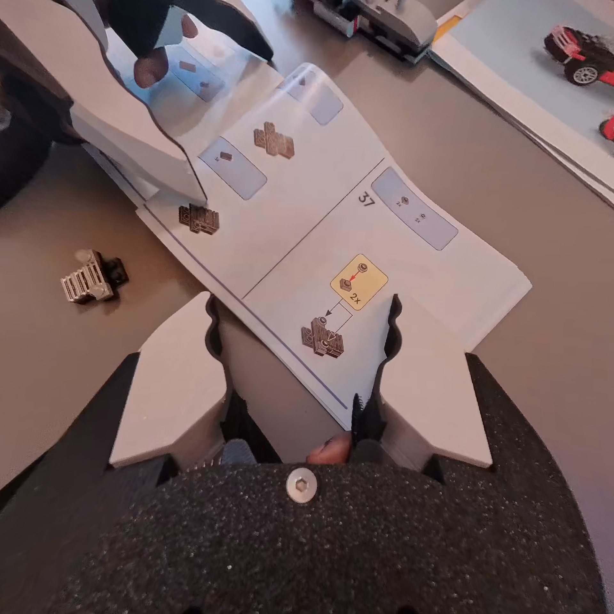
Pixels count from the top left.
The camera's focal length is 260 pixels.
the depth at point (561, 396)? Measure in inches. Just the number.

5.1

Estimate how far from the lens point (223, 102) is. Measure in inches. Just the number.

6.9

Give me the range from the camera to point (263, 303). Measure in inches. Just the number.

5.9

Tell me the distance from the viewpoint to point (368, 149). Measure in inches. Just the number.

6.3

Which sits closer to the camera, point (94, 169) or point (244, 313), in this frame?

point (244, 313)

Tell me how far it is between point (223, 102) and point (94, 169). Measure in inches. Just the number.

3.9

